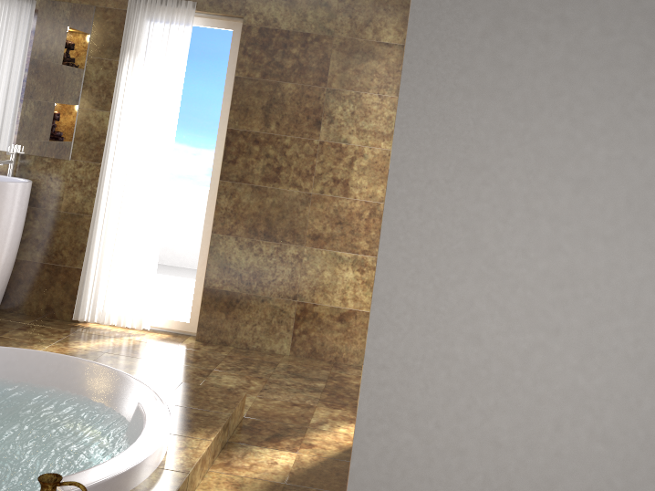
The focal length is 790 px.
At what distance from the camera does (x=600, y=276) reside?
1.44 m

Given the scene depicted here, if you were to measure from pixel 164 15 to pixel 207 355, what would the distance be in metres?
2.26

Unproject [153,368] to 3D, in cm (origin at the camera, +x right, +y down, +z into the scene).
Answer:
(-100, 68, 490)

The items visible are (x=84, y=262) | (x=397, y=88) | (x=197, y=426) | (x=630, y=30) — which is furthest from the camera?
(x=84, y=262)

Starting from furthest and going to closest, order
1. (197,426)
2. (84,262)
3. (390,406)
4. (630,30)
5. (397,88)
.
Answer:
(84,262) → (397,88) → (197,426) → (390,406) → (630,30)

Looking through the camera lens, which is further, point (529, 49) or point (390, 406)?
point (390, 406)

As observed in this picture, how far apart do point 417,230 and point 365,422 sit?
1.17 ft

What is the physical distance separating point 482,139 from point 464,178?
0.08 metres

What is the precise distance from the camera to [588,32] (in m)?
1.39

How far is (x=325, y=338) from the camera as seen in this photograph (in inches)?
215

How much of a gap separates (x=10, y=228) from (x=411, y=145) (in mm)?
4427

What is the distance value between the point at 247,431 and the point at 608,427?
2853 millimetres

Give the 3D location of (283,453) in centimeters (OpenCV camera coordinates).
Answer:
(-20, 93, 393)

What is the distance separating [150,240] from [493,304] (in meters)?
4.25

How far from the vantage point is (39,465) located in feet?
10.9

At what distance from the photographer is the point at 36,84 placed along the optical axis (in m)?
5.47

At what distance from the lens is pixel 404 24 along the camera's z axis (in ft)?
16.8

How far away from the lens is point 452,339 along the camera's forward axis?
1.49 m

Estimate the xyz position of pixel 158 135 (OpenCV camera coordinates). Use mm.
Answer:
(-1150, -744, 5395)

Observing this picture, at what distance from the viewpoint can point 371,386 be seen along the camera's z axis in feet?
4.98

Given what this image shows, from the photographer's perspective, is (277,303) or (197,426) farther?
(277,303)

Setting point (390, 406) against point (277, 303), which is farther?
point (277, 303)

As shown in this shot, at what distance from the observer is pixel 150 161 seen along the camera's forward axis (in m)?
5.42
